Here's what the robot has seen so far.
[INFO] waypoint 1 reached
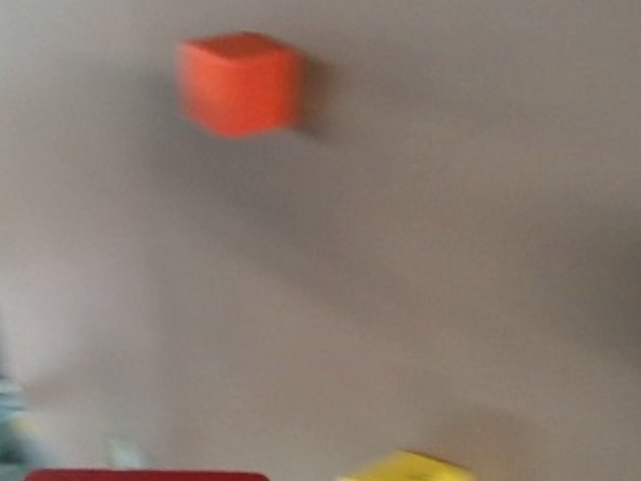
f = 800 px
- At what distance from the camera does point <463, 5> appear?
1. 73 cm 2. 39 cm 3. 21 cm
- 2
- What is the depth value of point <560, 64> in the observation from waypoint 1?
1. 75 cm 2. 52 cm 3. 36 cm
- 3
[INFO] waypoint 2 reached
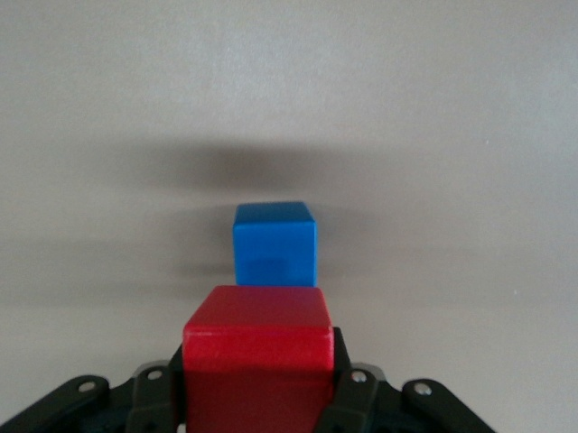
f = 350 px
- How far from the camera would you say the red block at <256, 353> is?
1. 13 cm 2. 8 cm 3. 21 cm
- 1
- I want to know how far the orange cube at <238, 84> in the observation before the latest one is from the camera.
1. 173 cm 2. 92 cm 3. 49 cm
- 3
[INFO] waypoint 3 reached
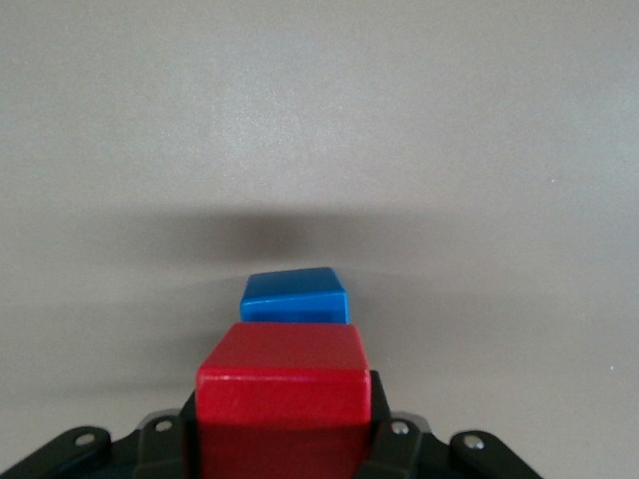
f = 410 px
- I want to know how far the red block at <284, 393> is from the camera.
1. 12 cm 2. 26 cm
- 1
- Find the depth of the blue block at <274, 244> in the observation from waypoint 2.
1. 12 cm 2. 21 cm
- 2
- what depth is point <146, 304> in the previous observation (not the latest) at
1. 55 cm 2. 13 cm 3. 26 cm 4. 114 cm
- 3
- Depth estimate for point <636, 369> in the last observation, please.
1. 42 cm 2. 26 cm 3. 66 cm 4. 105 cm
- 2
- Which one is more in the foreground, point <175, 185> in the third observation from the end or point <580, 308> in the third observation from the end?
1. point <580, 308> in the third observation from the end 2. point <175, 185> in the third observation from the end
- 1
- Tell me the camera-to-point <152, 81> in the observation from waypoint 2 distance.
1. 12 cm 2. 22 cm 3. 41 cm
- 2
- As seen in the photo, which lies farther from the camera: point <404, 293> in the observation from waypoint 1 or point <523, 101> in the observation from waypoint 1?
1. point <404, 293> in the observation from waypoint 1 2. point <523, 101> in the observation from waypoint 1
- 1
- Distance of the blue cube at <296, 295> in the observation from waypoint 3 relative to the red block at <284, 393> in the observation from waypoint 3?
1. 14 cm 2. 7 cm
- 2
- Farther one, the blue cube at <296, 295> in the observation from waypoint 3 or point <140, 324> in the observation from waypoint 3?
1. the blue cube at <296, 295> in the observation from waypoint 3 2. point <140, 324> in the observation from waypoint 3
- 2
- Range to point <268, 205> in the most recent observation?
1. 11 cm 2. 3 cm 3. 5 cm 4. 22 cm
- 4
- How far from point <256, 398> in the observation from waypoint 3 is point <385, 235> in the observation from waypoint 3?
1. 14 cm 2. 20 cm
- 1
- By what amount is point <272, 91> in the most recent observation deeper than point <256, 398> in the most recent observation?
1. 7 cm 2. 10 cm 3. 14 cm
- 2
